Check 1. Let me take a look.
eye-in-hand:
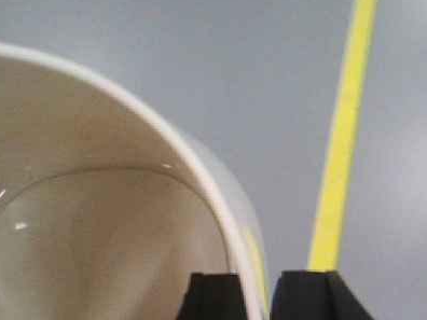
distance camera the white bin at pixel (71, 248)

The z-distance from the camera to the white bin at pixel (71, 248) is 21 centimeters.

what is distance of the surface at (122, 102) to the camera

Along the camera's viewing axis, the surface at (122, 102) is 13 centimeters out.

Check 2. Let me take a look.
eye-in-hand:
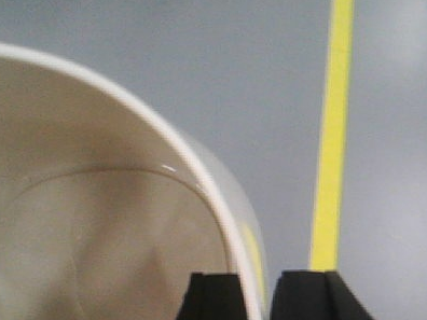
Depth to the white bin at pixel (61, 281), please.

The range from the camera to the white bin at pixel (61, 281) is 22 centimeters.

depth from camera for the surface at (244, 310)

Measured from the camera, the surface at (244, 310) is 10 centimeters away.

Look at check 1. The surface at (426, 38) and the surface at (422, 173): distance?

Measured in 3D, the distance from the surface at (426, 38) to the surface at (422, 173) is 43 centimeters.

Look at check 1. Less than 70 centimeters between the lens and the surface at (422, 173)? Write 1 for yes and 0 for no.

0

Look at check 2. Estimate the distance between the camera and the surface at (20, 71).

The surface at (20, 71) appears at a camera distance of 14 centimeters.

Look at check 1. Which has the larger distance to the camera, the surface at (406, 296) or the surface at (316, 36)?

Of the surface at (406, 296) and the surface at (316, 36), the more distant from the viewpoint is the surface at (316, 36).

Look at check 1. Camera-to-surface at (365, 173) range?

From the lens, the surface at (365, 173) is about 119 centimeters away.

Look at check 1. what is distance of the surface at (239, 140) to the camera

The surface at (239, 140) has a depth from the camera of 131 centimeters.

